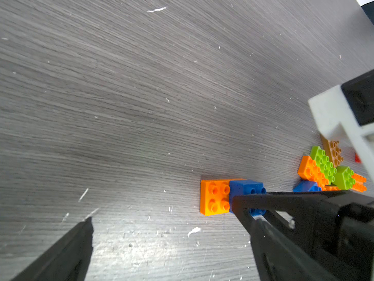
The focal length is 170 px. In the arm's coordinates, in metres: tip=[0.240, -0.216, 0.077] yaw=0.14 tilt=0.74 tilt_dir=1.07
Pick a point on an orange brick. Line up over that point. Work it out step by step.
Orange brick: at (214, 197)
Spot straight below the gripper: (132, 204)
Offset right in the picture ~ 0.083 m
Offset up in the picture ~ -0.002 m
Picture right, in the arm's axes = (cos(yaw), sin(yaw)) = (cos(0.14), sin(0.14)) = (0.990, 0.140)
Picture up, in the arm's axes = (-sin(yaw), cos(yaw)) = (-0.140, 0.990)
Move = offset right * picture right + offset up * picture up = 0.083 * (0.990, 0.140) + (-0.002) * (-0.140, 0.990) = (0.082, 0.010) m
Goal = tip + move = (0.240, -0.216) + (0.082, 0.010) = (0.322, -0.206) m
Length of the move = sqrt(0.082**2 + 0.010**2) = 0.083 m
Lined up before moving (within 0.02 m)? 0.083 >= 0.02, so no
